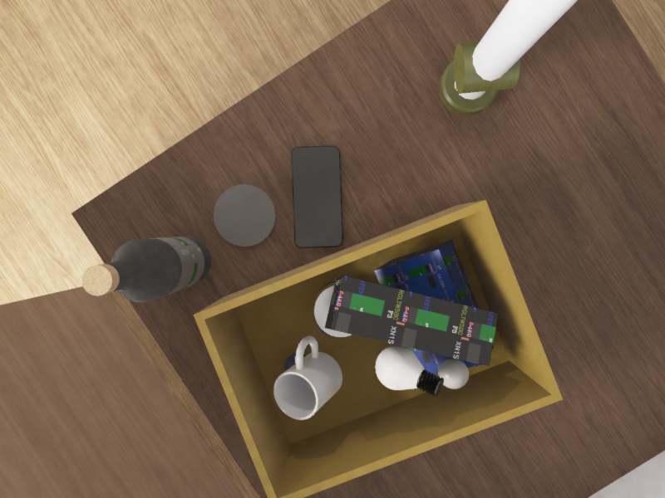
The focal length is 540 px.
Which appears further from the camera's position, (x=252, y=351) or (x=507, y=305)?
(x=252, y=351)

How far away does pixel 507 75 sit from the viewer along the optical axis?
26.40 inches

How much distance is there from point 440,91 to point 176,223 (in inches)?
17.45

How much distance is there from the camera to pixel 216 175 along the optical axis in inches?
32.21

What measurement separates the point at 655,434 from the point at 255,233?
68.3 centimetres

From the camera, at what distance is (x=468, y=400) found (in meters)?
0.73

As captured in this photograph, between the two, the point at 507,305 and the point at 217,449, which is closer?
the point at 507,305

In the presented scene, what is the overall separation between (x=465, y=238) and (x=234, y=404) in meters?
0.40

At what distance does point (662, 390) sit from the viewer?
818 millimetres

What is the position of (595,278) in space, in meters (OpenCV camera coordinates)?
(0.398, 0.045, 0.813)

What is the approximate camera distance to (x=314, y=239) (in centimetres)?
81.1

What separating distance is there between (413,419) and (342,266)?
0.24 meters

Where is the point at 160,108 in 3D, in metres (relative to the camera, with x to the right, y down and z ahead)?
(-0.500, -0.408, 1.557)

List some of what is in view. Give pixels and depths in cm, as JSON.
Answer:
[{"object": "bulb", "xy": [406, 371], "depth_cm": 66.1}, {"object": "mug", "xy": [299, 390], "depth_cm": 76.4}, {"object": "box", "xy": [411, 319], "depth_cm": 65.4}, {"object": "coaster", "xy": [244, 215], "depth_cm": 81.6}]

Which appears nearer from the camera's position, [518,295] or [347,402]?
[518,295]

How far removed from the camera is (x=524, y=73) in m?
0.80

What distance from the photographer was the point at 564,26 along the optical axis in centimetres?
79.9

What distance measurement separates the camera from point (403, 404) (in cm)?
80.8
